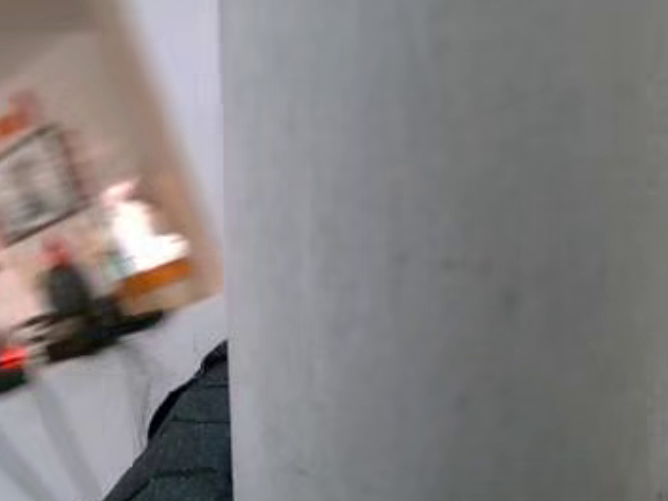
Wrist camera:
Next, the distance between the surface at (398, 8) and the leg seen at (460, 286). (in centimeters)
~2.1 cm

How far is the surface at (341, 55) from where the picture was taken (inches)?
~2.2 in

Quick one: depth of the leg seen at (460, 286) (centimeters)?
~5.4 cm

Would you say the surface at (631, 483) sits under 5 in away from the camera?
Yes

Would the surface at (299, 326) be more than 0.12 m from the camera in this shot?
No

